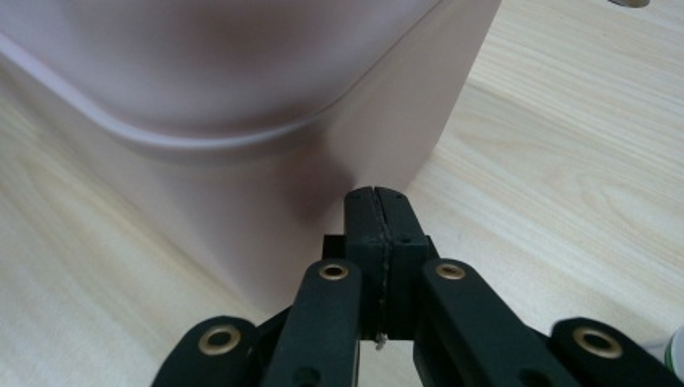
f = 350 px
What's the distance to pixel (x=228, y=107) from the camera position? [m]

0.066 m

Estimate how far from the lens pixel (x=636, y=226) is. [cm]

19.7 cm

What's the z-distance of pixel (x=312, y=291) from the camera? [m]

0.066 m

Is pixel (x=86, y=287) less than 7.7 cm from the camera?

no

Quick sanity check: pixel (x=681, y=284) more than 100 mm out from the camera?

yes

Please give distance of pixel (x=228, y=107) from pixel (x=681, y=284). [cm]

23.6 cm

